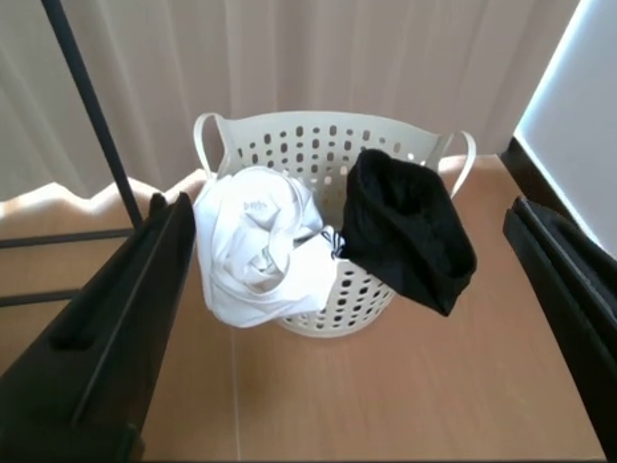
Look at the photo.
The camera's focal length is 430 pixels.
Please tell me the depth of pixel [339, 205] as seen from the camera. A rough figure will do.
about 103 centimetres

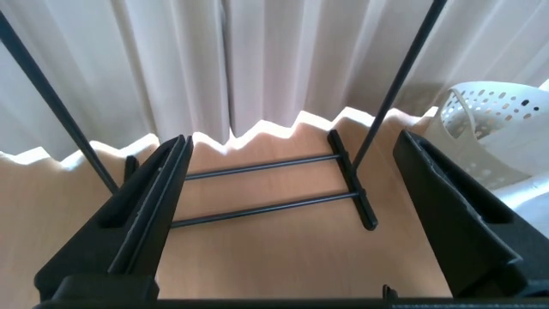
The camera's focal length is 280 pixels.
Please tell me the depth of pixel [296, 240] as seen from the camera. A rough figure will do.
about 87 centimetres

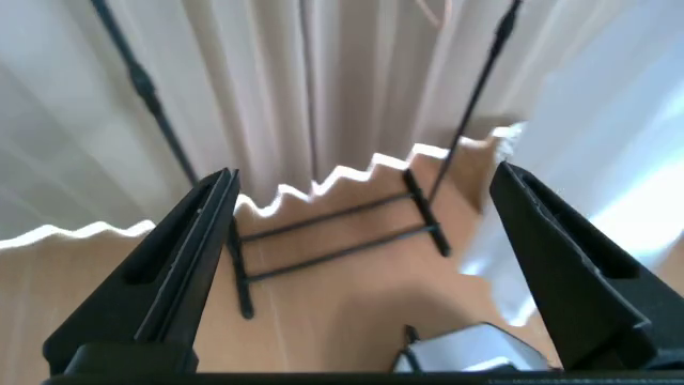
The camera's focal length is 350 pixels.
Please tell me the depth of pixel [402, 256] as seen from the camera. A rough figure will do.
about 132 centimetres

